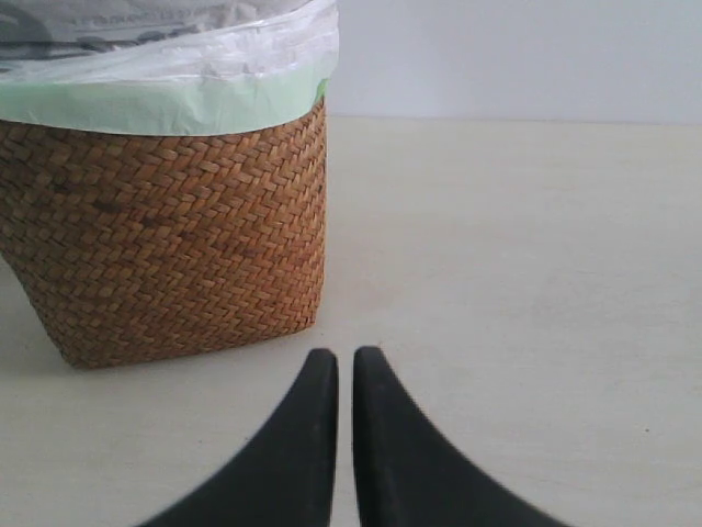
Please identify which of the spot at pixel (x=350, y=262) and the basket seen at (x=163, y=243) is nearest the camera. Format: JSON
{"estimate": "basket seen at (x=163, y=243)"}

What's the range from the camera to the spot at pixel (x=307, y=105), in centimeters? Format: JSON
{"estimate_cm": 28.4}

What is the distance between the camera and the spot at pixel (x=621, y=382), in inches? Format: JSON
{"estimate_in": 13.1}

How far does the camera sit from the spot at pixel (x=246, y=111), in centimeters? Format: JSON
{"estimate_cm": 25.4}

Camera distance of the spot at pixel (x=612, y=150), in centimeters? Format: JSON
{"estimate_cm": 57.7}

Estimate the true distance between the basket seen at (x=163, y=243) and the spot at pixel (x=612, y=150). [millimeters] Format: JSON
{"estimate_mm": 489}

